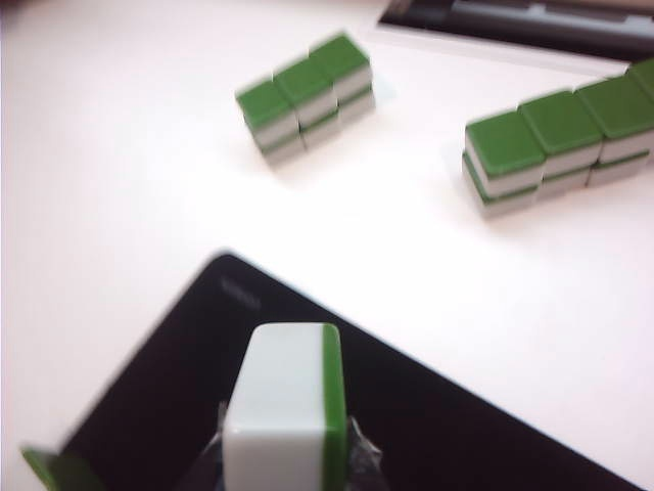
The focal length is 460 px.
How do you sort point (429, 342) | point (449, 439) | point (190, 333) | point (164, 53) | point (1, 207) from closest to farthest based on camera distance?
point (449, 439), point (429, 342), point (190, 333), point (1, 207), point (164, 53)

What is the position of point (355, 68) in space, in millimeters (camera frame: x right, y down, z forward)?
(16, -126, 334)

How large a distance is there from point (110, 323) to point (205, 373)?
0.091m

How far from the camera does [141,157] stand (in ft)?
1.345

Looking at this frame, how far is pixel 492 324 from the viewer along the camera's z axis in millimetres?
261

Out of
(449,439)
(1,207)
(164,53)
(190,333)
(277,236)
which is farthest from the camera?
(164,53)

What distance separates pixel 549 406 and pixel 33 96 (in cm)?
56.5

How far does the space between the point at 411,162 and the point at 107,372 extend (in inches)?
9.90

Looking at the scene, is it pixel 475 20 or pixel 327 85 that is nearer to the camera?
pixel 327 85

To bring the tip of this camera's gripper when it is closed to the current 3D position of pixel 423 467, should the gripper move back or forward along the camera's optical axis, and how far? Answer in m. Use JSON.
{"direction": "forward", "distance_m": 0.135}

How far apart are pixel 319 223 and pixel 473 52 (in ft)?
0.628

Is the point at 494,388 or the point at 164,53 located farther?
the point at 164,53

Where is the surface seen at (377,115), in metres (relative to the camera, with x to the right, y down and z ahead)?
(0.035, -0.101, 0.366)

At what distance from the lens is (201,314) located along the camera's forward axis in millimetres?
309

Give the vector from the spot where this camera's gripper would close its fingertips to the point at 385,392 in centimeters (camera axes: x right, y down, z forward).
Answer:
(3.8, 4.4, 15.8)

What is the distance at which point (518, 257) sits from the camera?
0.277 metres

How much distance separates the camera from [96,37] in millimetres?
535

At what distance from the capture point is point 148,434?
276mm

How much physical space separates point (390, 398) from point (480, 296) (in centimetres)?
7.9

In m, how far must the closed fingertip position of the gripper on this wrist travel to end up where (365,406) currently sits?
0.167

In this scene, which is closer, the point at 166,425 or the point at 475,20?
the point at 166,425

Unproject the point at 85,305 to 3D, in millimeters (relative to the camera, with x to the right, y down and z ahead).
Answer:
(-181, 45, 341)

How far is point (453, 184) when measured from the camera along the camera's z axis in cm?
31.6

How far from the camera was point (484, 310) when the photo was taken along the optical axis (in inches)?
10.49

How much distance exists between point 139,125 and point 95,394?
246 millimetres

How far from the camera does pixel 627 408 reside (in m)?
0.224

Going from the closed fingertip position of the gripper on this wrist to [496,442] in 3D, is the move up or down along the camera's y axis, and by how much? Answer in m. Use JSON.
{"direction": "down", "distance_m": 0.060}
